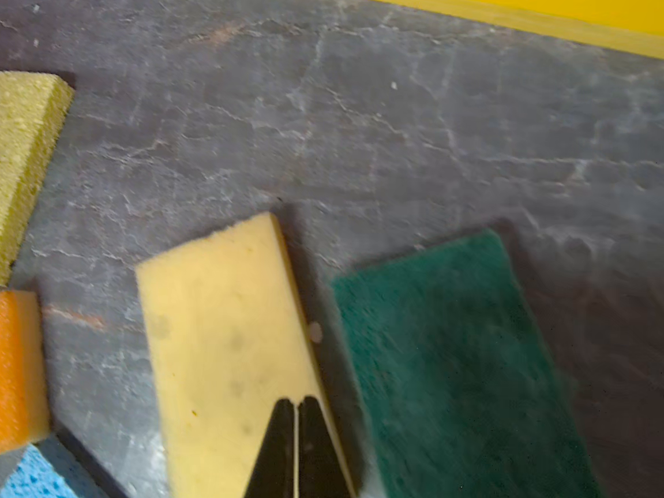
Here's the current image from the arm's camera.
front-most of point [332, 23], the cream smooth-foam rectangular sponge at pixel [222, 356] ... cream smooth-foam rectangular sponge at pixel [222, 356]
depth of point [95, 449] (inches) ... 7
distance camera to point [301, 217] (inches) ... 8
